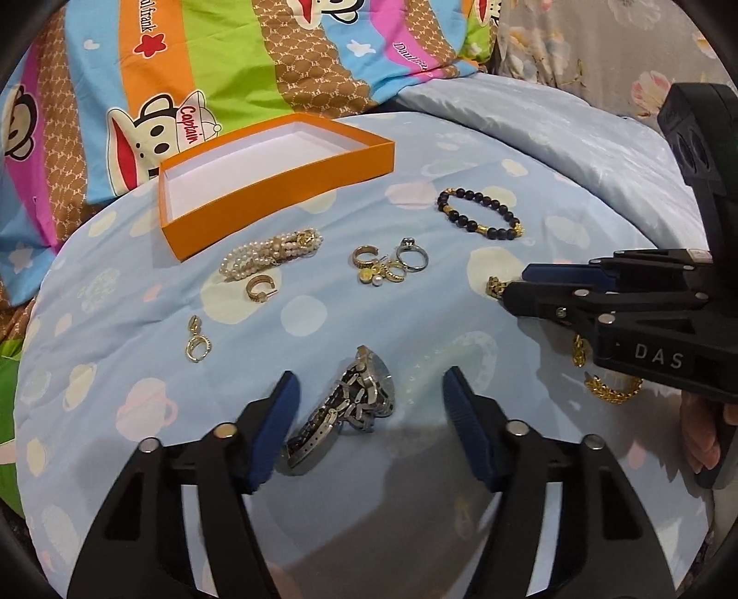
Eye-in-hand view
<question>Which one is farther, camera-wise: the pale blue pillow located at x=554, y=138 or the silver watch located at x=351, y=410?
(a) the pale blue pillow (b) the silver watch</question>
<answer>(a)</answer>
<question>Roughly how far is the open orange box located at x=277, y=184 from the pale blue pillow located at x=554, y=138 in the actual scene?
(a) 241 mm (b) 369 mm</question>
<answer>(b)</answer>
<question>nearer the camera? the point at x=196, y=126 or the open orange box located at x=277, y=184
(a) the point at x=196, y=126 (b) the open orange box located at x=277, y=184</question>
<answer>(b)</answer>
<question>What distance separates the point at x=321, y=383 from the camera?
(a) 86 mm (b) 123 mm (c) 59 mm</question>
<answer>(b)</answer>
